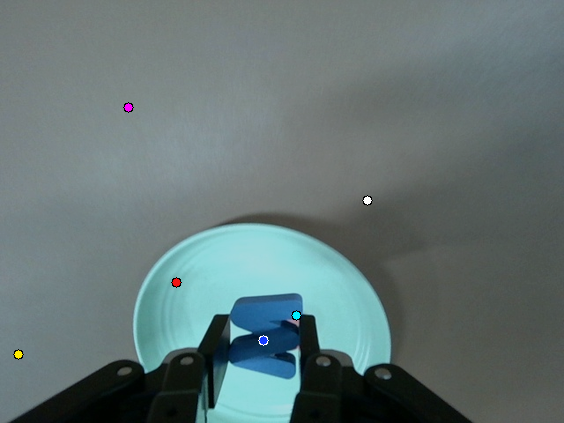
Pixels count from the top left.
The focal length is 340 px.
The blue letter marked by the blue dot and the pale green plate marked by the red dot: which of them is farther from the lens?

The pale green plate.

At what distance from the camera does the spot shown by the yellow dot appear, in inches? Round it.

Approx. 13in.

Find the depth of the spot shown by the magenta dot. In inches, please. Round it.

Approx. 10in.

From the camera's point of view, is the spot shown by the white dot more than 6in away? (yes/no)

Yes.

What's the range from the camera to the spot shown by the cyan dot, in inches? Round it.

Approx. 6in.

